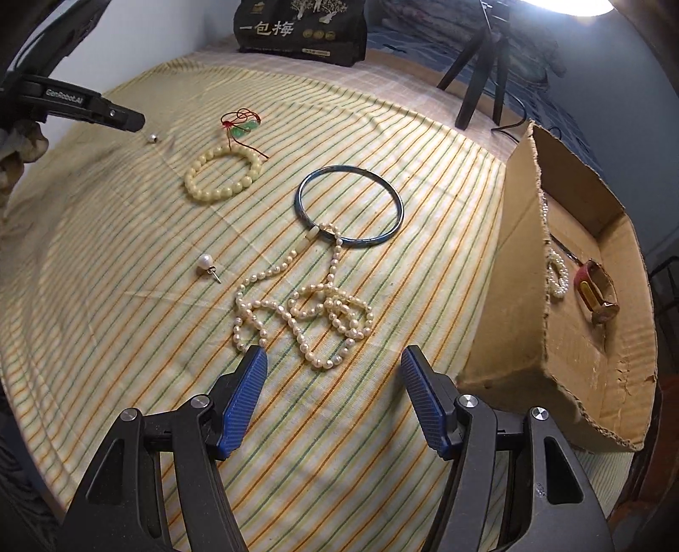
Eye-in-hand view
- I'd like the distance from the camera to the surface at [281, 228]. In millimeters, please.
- That's 150 millimeters.
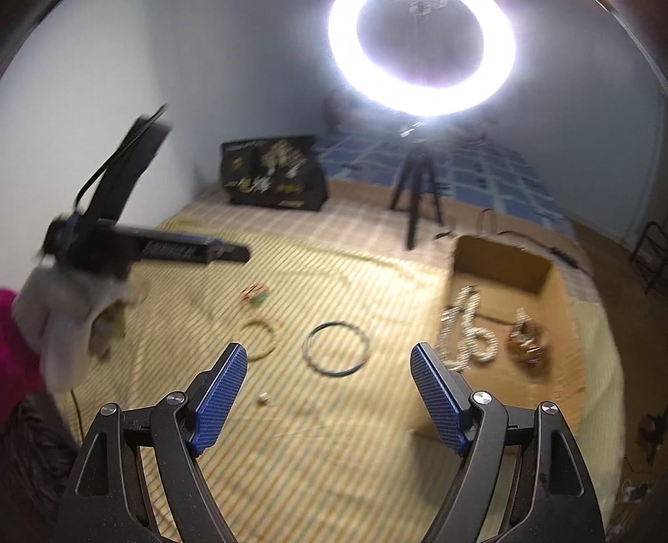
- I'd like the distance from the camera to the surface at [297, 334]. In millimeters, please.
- That's 295 millimeters.
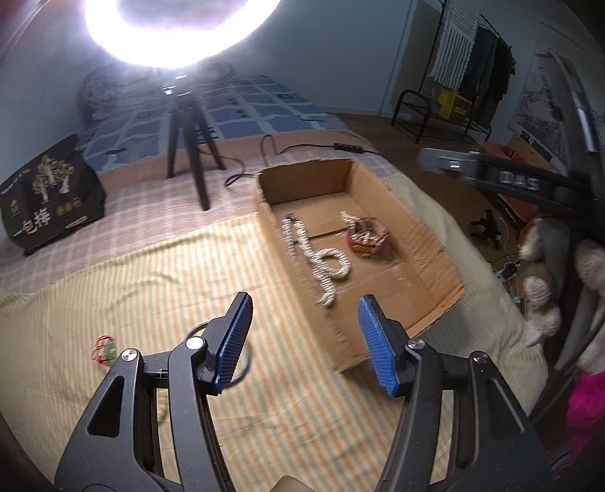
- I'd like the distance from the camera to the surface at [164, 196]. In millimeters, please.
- That's 335 millimeters.
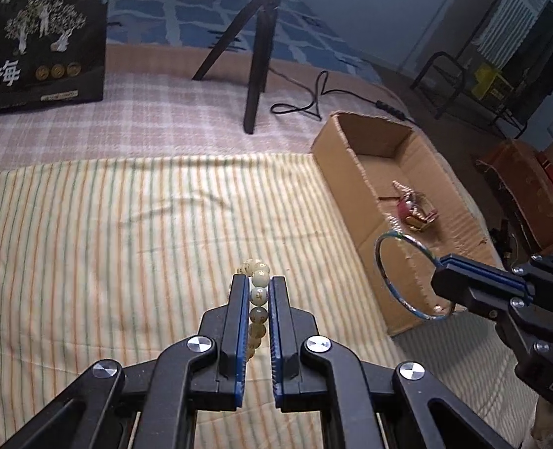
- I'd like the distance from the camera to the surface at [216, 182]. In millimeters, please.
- That's 297 millimeters.
